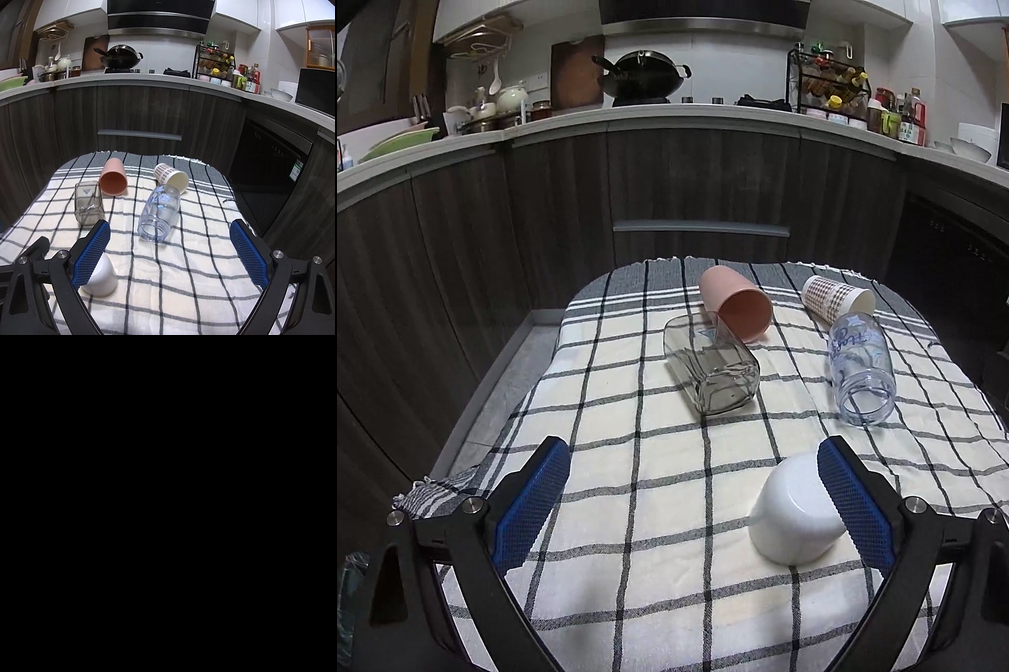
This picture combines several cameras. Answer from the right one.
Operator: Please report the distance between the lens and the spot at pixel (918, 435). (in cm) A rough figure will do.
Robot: The camera is 25cm from the spot at pixel (918, 435).
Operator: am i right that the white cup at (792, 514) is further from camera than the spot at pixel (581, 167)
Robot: No
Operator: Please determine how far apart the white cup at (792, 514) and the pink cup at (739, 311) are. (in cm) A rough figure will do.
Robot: Roughly 27cm in a straight line.
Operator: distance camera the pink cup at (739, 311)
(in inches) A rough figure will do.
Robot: Roughly 15in from the viewpoint.
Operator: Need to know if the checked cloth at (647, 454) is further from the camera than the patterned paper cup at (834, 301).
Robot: No
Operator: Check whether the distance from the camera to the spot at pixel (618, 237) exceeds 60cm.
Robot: Yes
